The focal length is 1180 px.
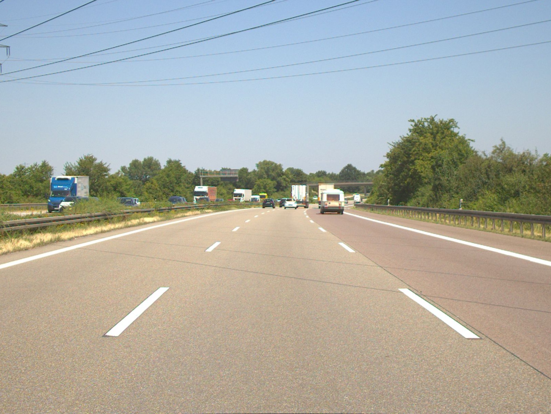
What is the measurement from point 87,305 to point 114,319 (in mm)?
1831

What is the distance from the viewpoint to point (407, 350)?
11548 mm

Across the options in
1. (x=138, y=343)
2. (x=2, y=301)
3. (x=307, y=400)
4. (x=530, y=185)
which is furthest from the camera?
(x=530, y=185)

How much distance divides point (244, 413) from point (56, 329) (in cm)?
530

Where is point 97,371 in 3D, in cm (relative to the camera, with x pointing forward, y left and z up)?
(1006, 152, -139)

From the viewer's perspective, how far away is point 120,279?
20.8 m

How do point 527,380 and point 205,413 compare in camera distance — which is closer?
point 205,413

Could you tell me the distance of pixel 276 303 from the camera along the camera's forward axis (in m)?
16.3

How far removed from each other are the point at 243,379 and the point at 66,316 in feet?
17.8

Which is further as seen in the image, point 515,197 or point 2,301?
point 515,197

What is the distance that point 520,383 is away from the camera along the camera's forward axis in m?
9.64

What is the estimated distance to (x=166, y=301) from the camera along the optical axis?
1670cm

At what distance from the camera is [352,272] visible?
75.4ft

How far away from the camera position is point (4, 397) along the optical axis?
8737 millimetres

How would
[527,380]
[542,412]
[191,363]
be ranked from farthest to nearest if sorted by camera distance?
[191,363]
[527,380]
[542,412]

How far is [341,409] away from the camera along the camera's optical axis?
840 cm

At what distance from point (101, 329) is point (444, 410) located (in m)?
5.62

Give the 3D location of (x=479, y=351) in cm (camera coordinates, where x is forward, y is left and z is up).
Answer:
(1144, -198, -139)

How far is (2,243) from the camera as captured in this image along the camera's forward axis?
103 feet

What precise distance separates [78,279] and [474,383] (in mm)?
12459

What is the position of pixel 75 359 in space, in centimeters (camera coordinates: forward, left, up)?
(1082, 184, -138)

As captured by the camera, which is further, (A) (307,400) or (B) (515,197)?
(B) (515,197)

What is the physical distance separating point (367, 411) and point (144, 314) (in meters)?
6.79
